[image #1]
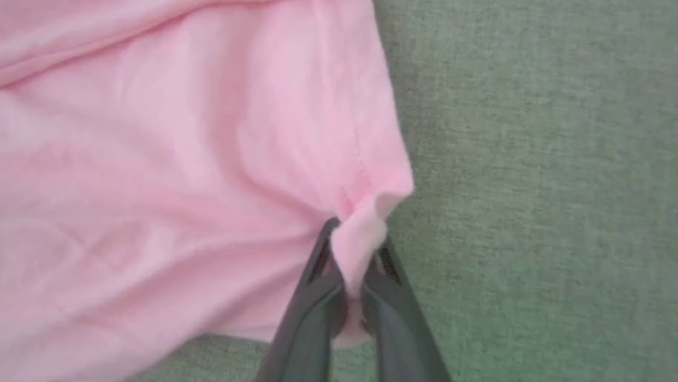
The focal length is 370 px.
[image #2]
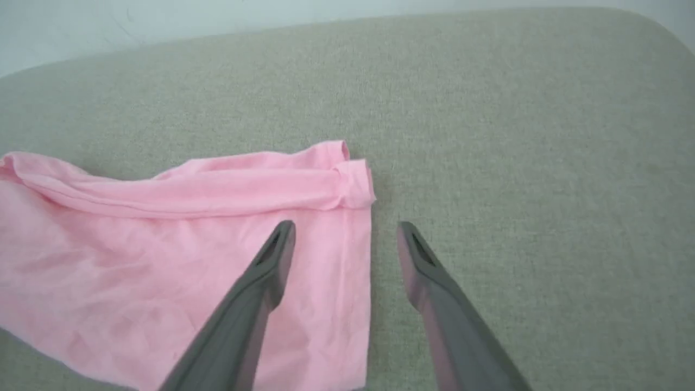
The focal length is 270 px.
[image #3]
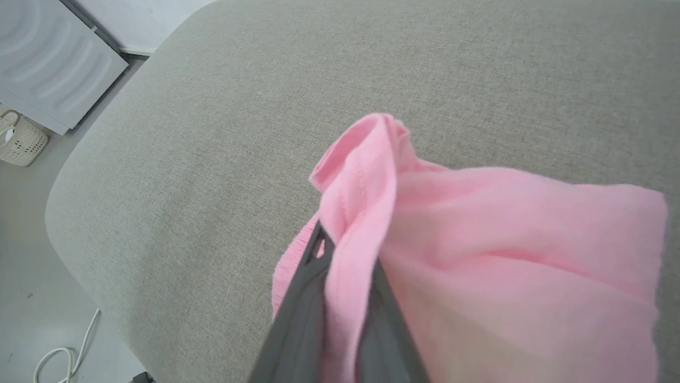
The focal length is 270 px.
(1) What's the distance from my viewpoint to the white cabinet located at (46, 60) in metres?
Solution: 1.125 m
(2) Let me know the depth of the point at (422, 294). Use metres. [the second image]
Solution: 0.079 m
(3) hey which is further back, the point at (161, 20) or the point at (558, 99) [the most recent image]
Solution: The point at (161, 20)
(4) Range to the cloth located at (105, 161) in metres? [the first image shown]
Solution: 0.109 m
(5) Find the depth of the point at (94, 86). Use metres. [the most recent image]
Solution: 1.313 m
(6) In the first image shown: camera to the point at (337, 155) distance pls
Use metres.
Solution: 0.094 m
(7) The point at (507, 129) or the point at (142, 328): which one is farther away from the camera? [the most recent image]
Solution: The point at (142, 328)
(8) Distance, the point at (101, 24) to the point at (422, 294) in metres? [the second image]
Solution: 0.736 m
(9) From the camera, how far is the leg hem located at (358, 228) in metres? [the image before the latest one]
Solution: 0.164 m
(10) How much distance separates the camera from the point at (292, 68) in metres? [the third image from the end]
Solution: 0.105 m
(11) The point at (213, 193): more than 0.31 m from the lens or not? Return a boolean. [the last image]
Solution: False
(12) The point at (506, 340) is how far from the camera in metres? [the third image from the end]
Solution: 0.100 m
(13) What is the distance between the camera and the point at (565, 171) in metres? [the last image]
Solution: 0.163 m
